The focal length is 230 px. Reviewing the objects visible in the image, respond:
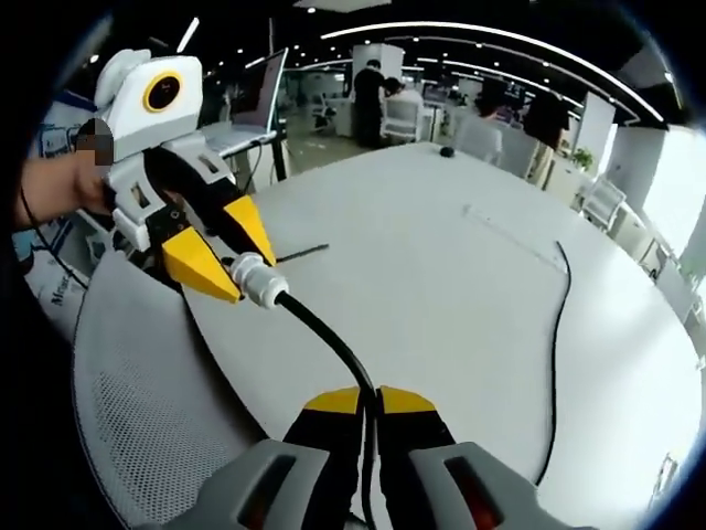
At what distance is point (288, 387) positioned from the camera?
0.23m

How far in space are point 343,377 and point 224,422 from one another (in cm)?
15.4

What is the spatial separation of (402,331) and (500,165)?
1.10m

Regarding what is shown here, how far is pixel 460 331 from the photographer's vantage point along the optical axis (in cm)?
29.1

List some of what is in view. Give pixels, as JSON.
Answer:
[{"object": "cable", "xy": [331, 337]}]

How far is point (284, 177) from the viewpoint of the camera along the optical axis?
0.72m

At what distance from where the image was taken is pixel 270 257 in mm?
125

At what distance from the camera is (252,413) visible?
0.20 metres

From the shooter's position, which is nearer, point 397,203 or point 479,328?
point 479,328

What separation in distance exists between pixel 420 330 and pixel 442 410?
108 millimetres

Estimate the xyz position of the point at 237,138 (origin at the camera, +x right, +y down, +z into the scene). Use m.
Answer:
(-0.327, -0.354, 0.470)

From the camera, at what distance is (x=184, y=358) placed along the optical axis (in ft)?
0.75

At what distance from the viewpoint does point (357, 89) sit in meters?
2.59

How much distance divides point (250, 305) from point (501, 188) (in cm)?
82.6

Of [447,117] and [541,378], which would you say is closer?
[541,378]

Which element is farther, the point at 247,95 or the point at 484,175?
the point at 484,175

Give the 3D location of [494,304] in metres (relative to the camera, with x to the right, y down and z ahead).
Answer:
(0.207, 0.047, 0.325)

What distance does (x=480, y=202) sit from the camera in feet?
1.86
